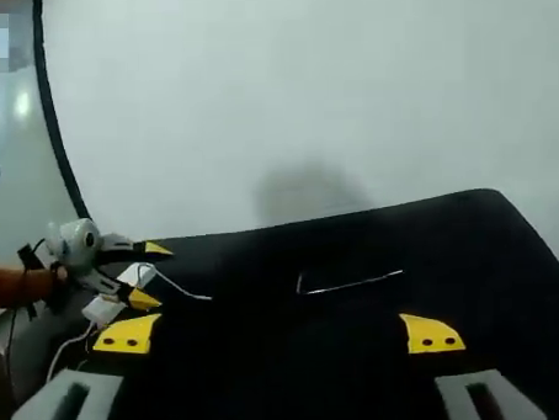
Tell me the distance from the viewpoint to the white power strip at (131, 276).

By my estimate, the white power strip at (131, 276) is 526 mm from the camera.

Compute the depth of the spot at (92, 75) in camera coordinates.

The camera sees the spot at (92, 75) at a depth of 619 mm.

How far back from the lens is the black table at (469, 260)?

The distance between the lens and the black table at (469, 260) is 266 mm.

